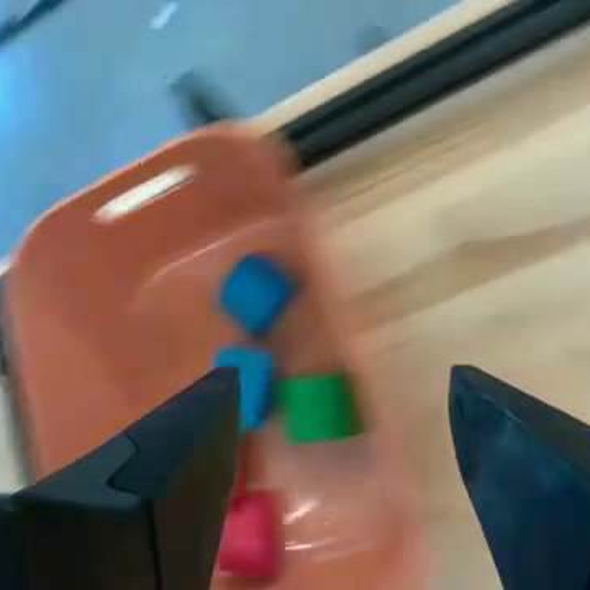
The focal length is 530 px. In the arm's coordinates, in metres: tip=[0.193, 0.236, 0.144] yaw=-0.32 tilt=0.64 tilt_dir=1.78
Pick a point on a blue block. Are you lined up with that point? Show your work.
Blue block: at (259, 287)
Going straight down, the gripper lands at: (439, 399)
Error right in the image ≈ -0.084 m
Error up in the image ≈ 0.055 m
Image right, in the arm's axes = (cos(yaw), sin(yaw)) = (cos(-0.32), sin(-0.32)) = (0.949, -0.315)
Image up, in the arm's axes = (-sin(yaw), cos(yaw)) = (0.315, 0.949)
Move = error right × image right + error up × image up = -0.084 × (0.949, -0.315) + 0.055 × (0.315, 0.949) = (-0.062, 0.079) m
Target = tip + move = (0.193, 0.236) + (-0.062, 0.079) = (0.131, 0.315) m
Length of the move = √((-0.062)² + 0.079²) = 0.100 m
Lined up (within 0.02 m)? 0.100 ≥ 0.02, so no
